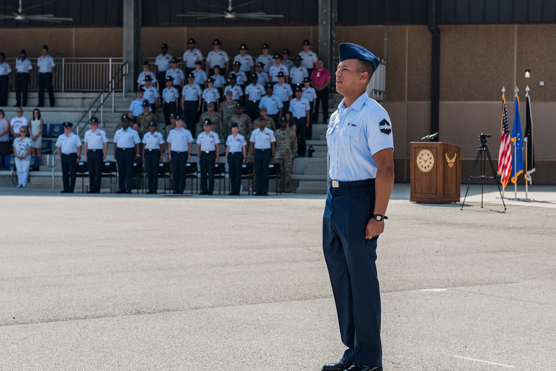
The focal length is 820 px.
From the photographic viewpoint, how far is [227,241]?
36.5ft

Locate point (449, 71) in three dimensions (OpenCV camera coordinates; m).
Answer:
(5.46, -3.63, 26.38)

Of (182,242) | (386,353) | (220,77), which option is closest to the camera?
(386,353)

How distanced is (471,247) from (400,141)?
1619 cm

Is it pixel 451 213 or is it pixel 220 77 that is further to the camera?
pixel 220 77

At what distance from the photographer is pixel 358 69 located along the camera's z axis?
4.98 meters

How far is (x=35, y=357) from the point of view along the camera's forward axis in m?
5.30

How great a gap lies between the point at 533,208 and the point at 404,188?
7.59 m

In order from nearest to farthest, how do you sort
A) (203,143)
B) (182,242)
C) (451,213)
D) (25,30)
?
(182,242) < (451,213) < (203,143) < (25,30)

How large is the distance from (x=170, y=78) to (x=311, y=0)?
612cm

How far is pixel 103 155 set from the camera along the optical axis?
2160 centimetres

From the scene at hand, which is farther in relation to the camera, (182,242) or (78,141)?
(78,141)

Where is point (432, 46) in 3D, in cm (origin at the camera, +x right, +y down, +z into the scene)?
(491, -444, 2646)

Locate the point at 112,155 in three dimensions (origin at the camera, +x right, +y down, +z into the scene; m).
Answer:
(-4.97, -0.92, 24.60)

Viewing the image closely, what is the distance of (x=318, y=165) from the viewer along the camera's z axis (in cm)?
2227

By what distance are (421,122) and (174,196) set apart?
10.1m

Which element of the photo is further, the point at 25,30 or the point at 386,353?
the point at 25,30

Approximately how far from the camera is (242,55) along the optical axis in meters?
25.3

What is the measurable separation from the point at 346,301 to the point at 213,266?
4.13m

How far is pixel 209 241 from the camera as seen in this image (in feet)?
36.4

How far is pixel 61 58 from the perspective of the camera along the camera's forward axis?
2907 centimetres

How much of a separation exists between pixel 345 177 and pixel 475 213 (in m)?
11.0

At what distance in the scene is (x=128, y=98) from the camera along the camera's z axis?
88.7 ft
